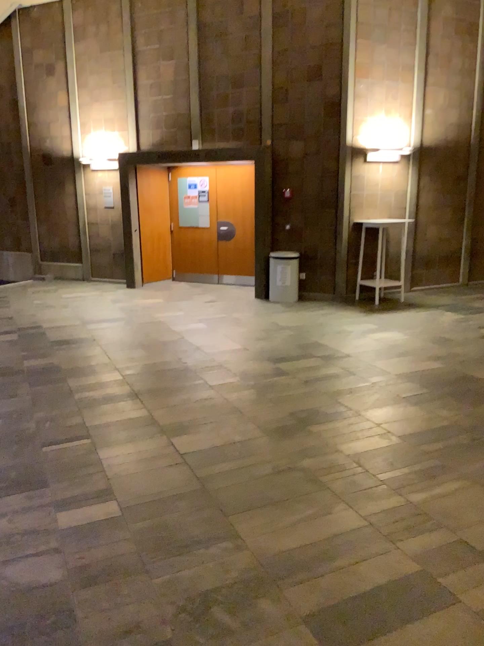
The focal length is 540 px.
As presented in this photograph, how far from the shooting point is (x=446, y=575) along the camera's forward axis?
220 centimetres

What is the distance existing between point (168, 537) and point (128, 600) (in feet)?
1.35

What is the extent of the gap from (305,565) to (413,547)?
0.51 meters

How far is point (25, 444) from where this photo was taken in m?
3.42

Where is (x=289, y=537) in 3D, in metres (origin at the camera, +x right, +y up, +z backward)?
(0.22, -1.02, -2.46)

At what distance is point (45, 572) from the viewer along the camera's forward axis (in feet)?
7.34

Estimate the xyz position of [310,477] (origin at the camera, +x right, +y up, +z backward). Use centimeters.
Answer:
(39, -90, -300)

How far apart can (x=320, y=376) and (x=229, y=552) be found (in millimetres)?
2448

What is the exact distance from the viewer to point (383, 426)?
364 cm

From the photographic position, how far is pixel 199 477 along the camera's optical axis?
9.87 ft

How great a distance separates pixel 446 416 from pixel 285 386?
4.16 feet

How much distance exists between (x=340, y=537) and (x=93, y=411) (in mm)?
2158

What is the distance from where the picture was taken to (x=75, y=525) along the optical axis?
2.57 meters

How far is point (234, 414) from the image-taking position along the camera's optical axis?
12.8 feet

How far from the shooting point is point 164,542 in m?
2.43

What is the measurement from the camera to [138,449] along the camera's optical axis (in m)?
3.34

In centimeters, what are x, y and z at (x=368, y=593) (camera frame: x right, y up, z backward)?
(50, -109, -211)
